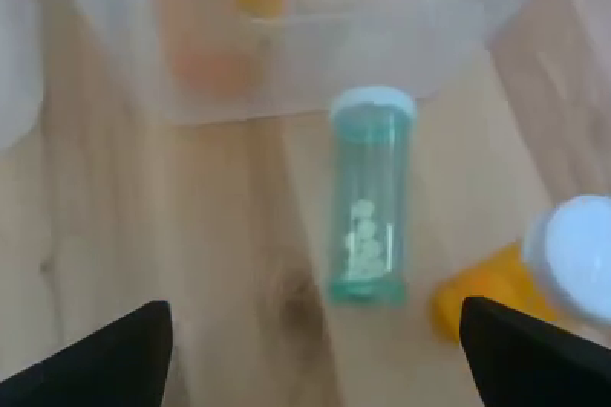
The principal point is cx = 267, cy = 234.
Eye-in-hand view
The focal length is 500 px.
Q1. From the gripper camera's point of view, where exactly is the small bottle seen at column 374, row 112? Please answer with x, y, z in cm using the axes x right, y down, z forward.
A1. 3.5, -4.0, 16.1

